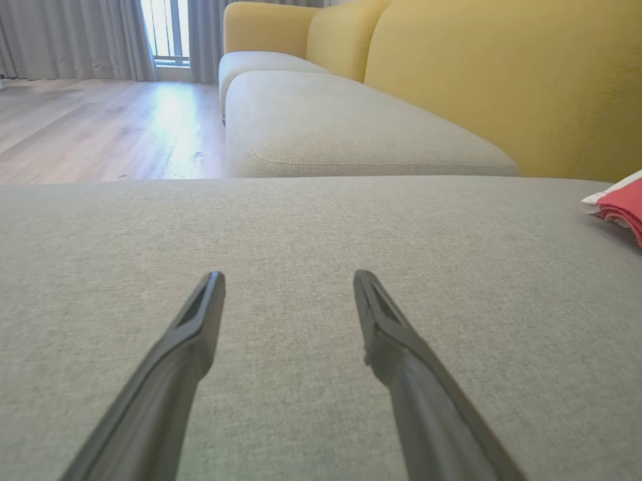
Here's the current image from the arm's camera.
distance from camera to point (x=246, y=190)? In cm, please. 33 cm.
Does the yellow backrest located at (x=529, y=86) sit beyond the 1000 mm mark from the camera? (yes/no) No.
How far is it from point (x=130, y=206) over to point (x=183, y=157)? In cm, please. 131 cm.
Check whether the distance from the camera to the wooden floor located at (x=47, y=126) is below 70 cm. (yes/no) No.
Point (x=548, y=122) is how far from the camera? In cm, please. 68 cm.
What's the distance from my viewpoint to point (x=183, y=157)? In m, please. 1.45 m.
